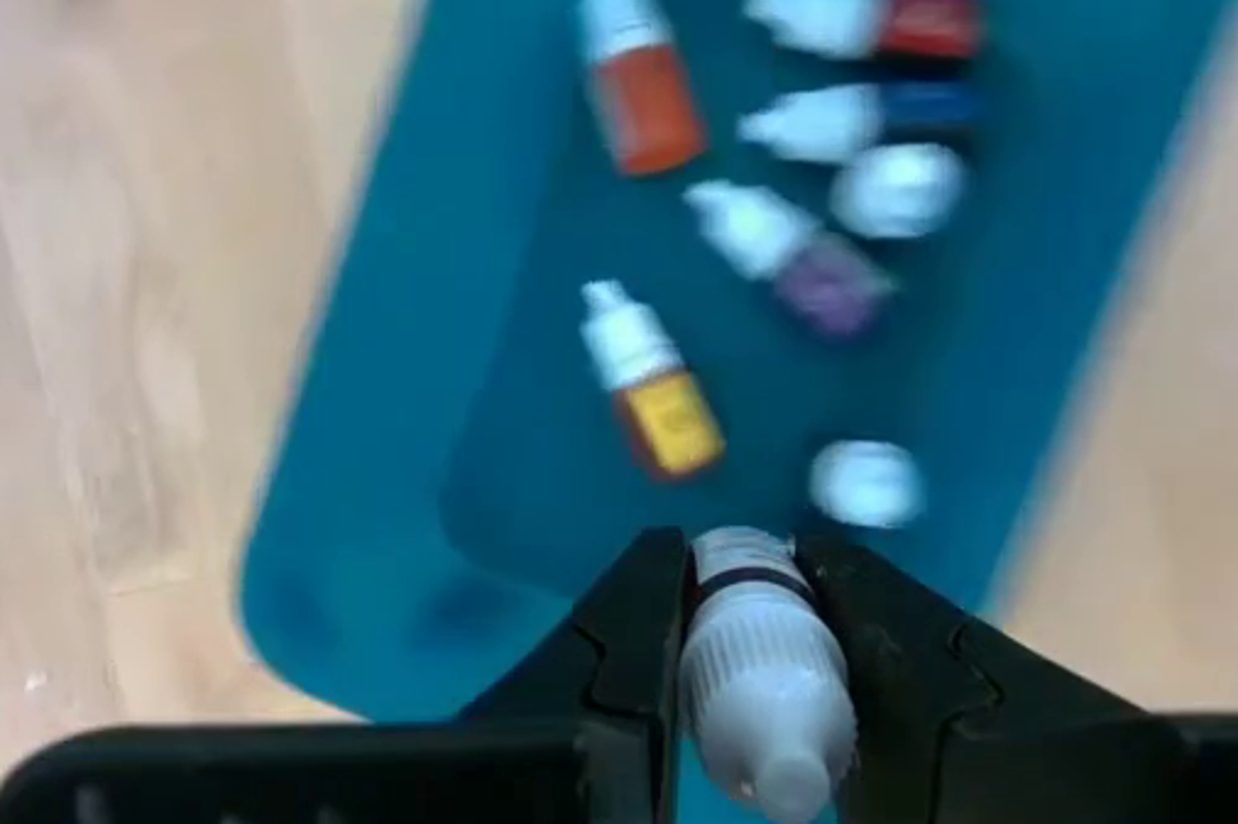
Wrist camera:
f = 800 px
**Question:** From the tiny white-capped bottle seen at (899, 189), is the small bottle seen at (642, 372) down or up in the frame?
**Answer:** down

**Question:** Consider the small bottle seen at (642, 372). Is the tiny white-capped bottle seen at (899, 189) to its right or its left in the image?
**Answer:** right

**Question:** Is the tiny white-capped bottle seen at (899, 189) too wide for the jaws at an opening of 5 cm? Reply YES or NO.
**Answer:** NO

